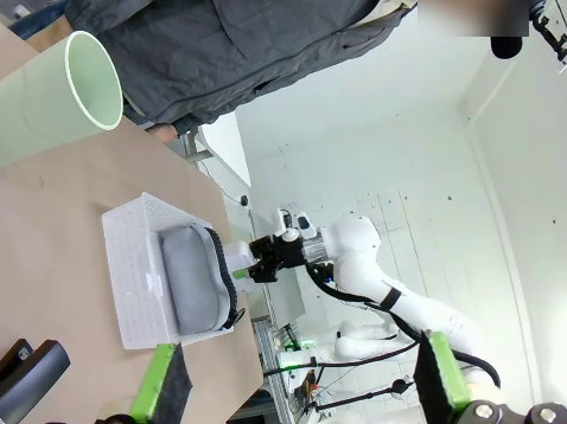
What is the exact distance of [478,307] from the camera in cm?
329.7

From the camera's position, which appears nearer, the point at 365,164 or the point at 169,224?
the point at 169,224

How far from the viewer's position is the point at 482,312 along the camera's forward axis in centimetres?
328.1

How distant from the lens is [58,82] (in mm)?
278

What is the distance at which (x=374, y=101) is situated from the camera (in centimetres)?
347.8

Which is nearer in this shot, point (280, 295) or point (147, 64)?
point (147, 64)

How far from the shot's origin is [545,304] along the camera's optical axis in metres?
2.753

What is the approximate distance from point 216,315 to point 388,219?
309.8 cm

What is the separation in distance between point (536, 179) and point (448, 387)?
301.4 cm

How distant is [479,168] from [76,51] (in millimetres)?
3752

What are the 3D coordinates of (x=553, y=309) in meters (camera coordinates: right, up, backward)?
(1.950, -0.695, -2.625)

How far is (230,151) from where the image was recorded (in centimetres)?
162.6

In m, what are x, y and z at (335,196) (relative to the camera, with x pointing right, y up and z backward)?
(0.455, 0.141, -3.770)

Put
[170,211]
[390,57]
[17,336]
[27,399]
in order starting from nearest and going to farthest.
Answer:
1. [27,399]
2. [17,336]
3. [170,211]
4. [390,57]

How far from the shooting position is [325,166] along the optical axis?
12.630ft

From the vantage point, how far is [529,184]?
270.1cm

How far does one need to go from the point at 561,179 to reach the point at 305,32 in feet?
7.603

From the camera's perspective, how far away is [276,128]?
373.6 centimetres

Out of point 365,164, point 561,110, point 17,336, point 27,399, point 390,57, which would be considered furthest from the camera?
point 365,164

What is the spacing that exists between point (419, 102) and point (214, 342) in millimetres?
3227

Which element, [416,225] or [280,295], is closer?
[280,295]

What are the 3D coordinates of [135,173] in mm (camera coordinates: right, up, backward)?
(-253, 67, -708)

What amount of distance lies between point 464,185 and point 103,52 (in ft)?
11.966
